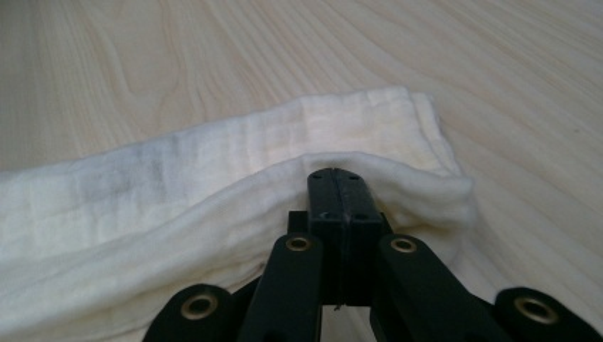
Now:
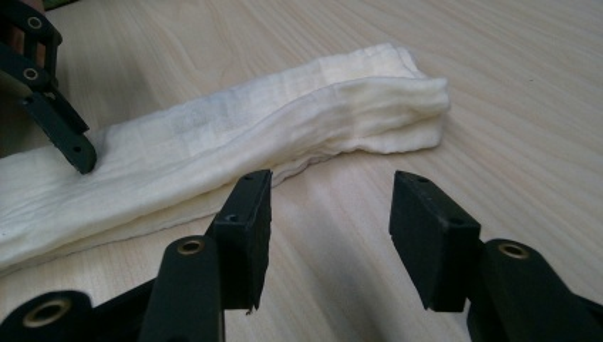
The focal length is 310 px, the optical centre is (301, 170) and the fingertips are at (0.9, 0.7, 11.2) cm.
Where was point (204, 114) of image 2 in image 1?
[128, 175]
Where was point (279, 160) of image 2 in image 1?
[213, 266]
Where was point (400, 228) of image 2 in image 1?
out of view
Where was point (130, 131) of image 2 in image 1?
[19, 189]
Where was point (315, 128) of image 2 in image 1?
[267, 228]
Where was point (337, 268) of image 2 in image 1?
out of view
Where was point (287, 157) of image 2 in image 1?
[226, 263]
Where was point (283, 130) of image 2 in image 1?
[216, 230]
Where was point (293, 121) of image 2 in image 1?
[233, 217]
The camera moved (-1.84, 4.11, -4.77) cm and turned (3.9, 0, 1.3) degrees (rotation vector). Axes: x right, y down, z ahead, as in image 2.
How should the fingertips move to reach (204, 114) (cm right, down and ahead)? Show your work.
Same point in image 1: (128, 175)
Lens distortion: small
Corrected for the turn = (128, 175) rotated by (-3.9, 0, -1.3) degrees = (128, 200)
Disparity in y = 200 − 114 = 86 px
Pixels from centre = 200 − 170 = 30 px
Depth = (focal length × move down − pixels from centre × move ahead) ÷ disparity = (310 × 4.11 − 30 × (-4.77)) ÷ 86 = (1274.1 − (-143.1)) ÷ 86 = 1417.2 ÷ 86 = 16.5 cm
Right of the camera = (x − centre x) × depth ÷ focal length = (204 − 301) × 16.5 ÷ 310 = -5.2 cm
Down from the camera = (y − centre y) × depth ÷ focal length = (114 − 170) × 16.5 ÷ 310 = -3.0 cm
From the fingertips = (right, down, depth) − fingertips = (-5.2, -3.0, 16.5) − (0.9, 0.7, 11.2) = (-6.1, -3.7, 5.3) cm
Would the fingertips close on that exact spot? no
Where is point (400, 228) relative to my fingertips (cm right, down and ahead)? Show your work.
Same point in image 1: out of view, so can't triangulate
Estimated depth ≈ 9.3 cm
Right of the camera = (x − centre x) × depth ÷ focal length = (400 − 301) × 9.3 ÷ 310 = 3.0 cm
Down from the camera = (y − centre y) × depth ÷ focal length = (228 − 170) × 9.3 ÷ 310 = 1.7 cm
From the fingertips = (right, down, depth) − fingertips = (3.0, 1.7, 9.3) − (0.9, 0.7, 11.2) = (2.1, 1.0, -1.9) cm
Would the fingertips close on that exact spot? maybe
